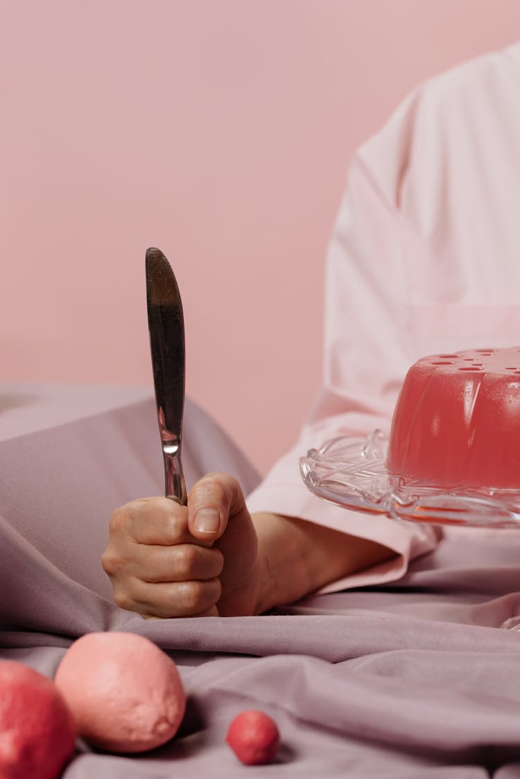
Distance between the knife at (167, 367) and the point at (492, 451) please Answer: 0.210 metres
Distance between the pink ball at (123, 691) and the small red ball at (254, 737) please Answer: 0.067 metres
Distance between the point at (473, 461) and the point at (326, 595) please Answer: 0.193 metres
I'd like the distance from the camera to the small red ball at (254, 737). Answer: 0.666 metres
